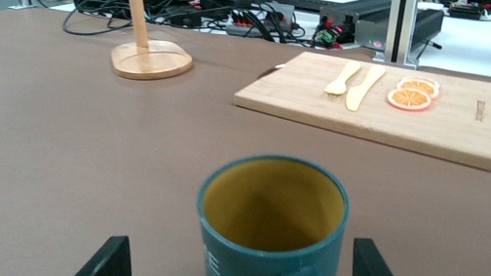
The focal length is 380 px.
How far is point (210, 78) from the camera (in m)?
0.635
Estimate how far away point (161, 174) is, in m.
0.388
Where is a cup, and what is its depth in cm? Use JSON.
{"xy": [274, 210], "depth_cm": 23.5}
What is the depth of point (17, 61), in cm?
71.0
